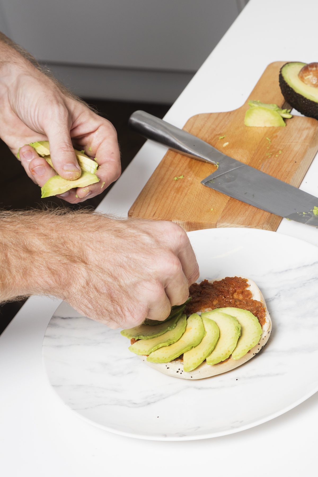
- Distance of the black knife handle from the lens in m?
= 0.724
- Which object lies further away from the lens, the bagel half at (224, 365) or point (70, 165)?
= point (70, 165)
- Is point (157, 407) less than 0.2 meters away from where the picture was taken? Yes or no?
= No.
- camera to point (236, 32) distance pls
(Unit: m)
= 0.940
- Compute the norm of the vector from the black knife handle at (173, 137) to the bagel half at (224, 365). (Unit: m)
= 0.289
